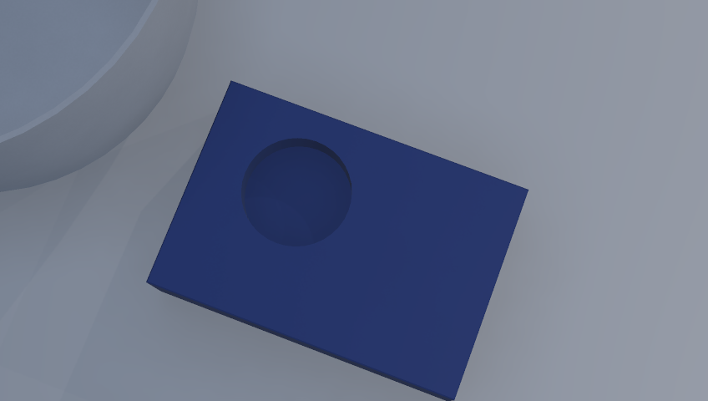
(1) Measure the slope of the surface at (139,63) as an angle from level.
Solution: 89°
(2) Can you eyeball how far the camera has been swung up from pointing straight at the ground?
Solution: 11°
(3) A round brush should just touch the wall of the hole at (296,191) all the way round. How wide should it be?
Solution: 4 centimeters
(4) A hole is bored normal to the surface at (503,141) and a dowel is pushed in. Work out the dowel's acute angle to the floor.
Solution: 90°
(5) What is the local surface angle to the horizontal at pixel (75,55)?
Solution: 0°
